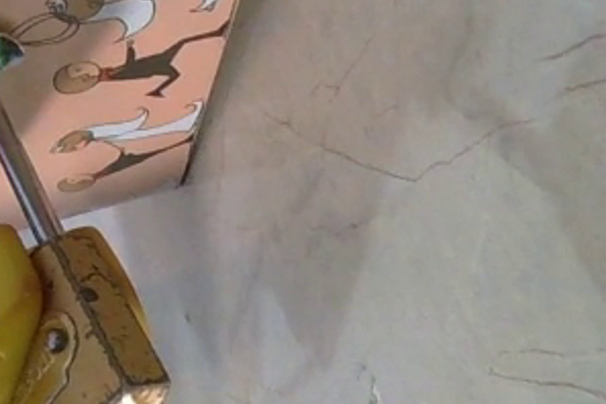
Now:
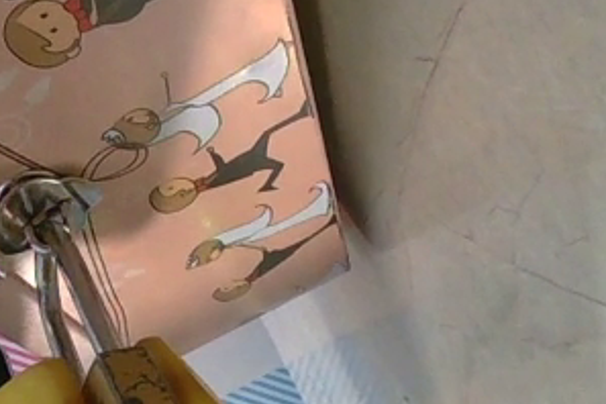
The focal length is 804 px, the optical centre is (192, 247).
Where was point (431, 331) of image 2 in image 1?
[227, 235]
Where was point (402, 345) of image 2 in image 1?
[196, 257]
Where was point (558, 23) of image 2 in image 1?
out of view
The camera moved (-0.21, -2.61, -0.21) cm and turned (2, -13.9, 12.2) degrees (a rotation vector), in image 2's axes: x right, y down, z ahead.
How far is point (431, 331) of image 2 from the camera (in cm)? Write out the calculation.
Same point in image 1: (227, 235)
Lens distortion: small
With the camera's turn undone = (227, 235) rotated by (-2, 13.9, -12.2) degrees = (427, 234)
Disparity in y = 234 - 331 = -97 px
Pixels from centre = 234 - 247 = -13 px
Depth = (focal length * move down - pixels from centre * move ahead) / disparity = (804 * (-2.61) - (-13) * (-0.21)) / (-97) = (-2098.44 - 2.73) / (-97) = -2101.17 / (-97) = 21.7 cm
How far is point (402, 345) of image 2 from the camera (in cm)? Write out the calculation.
Same point in image 1: (196, 257)
Lens distortion: small
With the camera's turn undone = (196, 257) rotated by (-2, 13.9, -12.2) degrees = (399, 263)
Disparity in y = 263 - 345 = -82 px
Pixels from centre = 263 - 247 = 16 px
Depth = (focal length * move down - pixels from centre * move ahead) / disparity = (804 * (-2.61) - 16 * (-0.21)) / (-82) = (-2098.44 - (-3.36)) / (-82) = -2095.08 / (-82) = 25.5 cm
